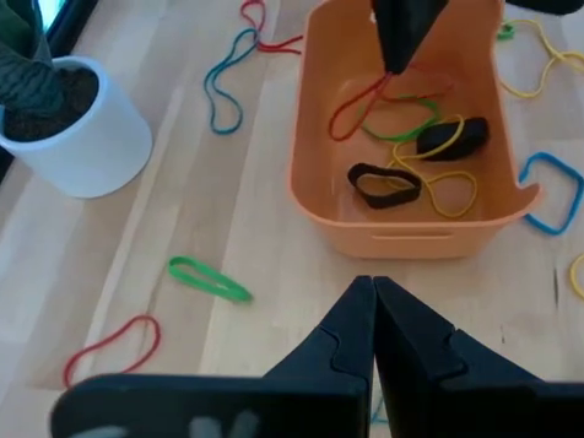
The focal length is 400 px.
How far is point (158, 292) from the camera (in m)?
0.302
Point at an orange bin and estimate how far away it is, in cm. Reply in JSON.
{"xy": [405, 232], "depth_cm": 22.5}
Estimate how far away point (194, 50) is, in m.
0.425
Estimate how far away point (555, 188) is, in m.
0.296
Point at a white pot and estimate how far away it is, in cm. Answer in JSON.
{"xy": [88, 160], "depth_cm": 31.5}
